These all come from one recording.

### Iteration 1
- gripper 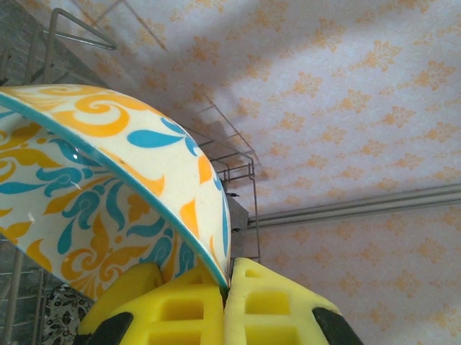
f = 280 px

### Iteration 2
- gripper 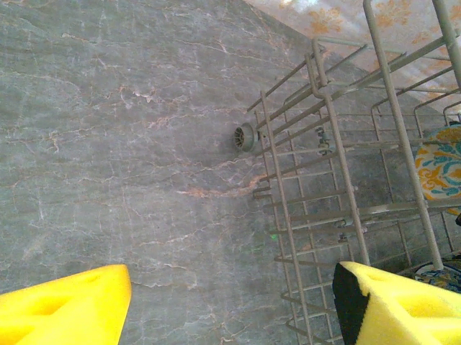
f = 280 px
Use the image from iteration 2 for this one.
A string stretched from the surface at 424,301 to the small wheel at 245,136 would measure 273 mm.
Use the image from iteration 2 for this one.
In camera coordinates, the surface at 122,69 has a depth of 325 mm.
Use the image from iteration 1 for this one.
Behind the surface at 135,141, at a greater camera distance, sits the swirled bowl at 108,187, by 74 mm.
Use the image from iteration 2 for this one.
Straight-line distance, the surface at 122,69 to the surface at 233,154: 164 mm.
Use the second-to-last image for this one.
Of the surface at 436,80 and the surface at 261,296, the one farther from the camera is the surface at 436,80.
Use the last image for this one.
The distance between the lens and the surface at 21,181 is 261 mm.
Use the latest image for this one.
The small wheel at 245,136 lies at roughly 331 mm from the camera.
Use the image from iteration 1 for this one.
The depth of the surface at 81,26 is 481 mm.
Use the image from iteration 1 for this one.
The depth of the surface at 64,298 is 401 mm.
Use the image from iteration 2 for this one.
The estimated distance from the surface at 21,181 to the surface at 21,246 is 59 mm.
